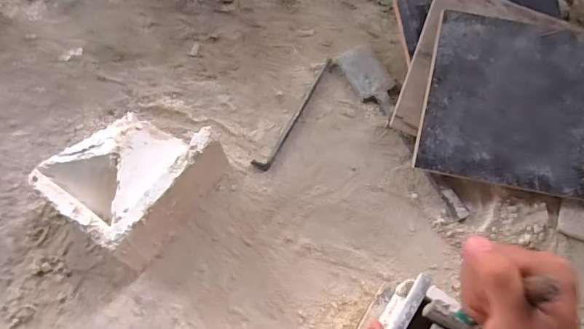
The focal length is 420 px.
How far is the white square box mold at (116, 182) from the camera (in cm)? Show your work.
Endpoints: (207, 126), (106, 249)
True size ≈ 22.2 cm
Size in the image = √((207 − 106)² + (249 − 126)²) = 159 px
Distance = focal length × true size / size in the image = 420 × 22.2 / 159 = 58.6 cm
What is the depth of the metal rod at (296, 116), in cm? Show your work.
Endpoints: (332, 61), (253, 166)
True size ≈ 20.7 cm
Size in the image = √((332 − 253)² + (166 − 61)²) = 131 px
Distance = focal length × true size / size in the image = 420 × 20.7 / 131 = 66.4 cm
